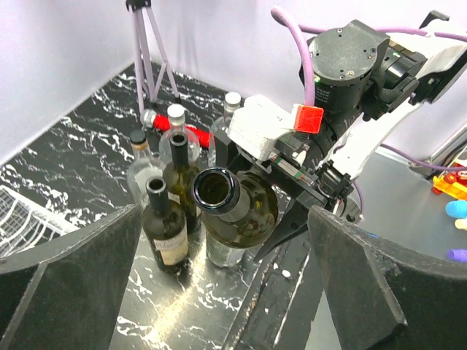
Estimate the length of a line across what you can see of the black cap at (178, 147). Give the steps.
Physical size ≈ 5.8 cm
Edges: (178, 131), (180, 165)
Size in the image = √((180 − 178)² + (165 − 131)²) = 34 px
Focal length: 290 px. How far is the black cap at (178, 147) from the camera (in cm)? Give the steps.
Depth = focal length × physical size ÷ size in the image = 290 × 5.8 ÷ 34 = 49.5 cm
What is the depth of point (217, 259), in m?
0.59
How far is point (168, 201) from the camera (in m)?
0.44
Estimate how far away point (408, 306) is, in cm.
6.9
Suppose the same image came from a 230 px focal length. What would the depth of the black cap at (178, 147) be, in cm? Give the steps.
Depth = focal length × physical size ÷ size in the image = 230 × 5.8 ÷ 34 = 39.2 cm
